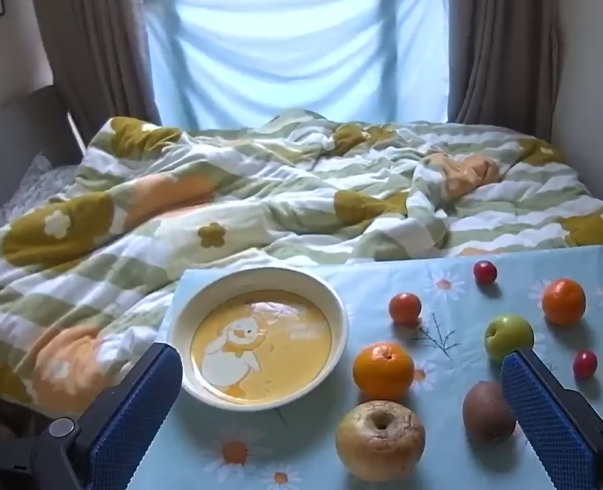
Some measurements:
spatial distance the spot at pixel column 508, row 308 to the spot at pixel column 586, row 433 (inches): 15.9
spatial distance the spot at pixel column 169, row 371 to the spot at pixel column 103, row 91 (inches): 63.5
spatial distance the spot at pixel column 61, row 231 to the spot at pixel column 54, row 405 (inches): 17.3
